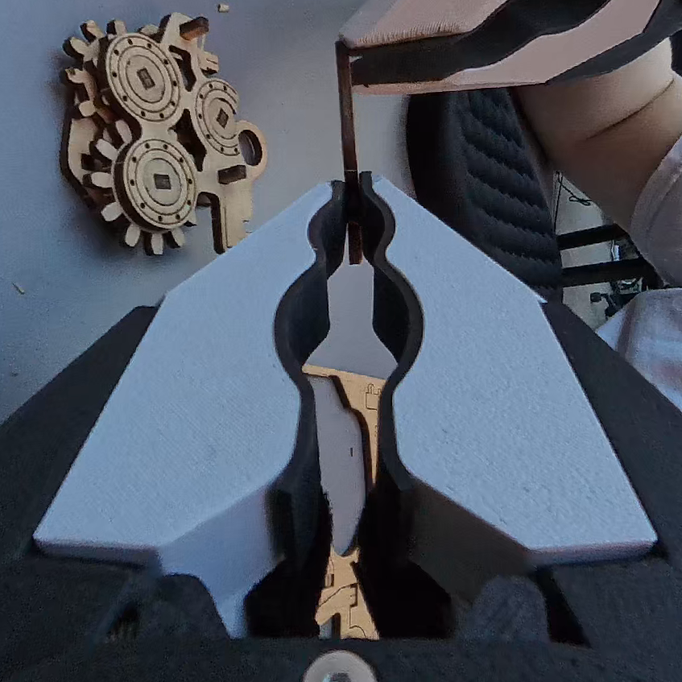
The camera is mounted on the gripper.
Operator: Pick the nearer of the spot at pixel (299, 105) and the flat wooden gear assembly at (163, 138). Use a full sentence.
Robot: Of the two, the spot at pixel (299, 105) and the flat wooden gear assembly at (163, 138), the one nearest the camera is the flat wooden gear assembly at (163, 138).
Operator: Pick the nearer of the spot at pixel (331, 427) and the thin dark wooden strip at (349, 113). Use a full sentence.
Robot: Of the two, the spot at pixel (331, 427) and the thin dark wooden strip at (349, 113), the one nearest the camera is the thin dark wooden strip at (349, 113).
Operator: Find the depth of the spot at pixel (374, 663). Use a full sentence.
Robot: The spot at pixel (374, 663) is at a depth of 57mm.
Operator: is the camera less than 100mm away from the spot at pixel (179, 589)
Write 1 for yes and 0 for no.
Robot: 1
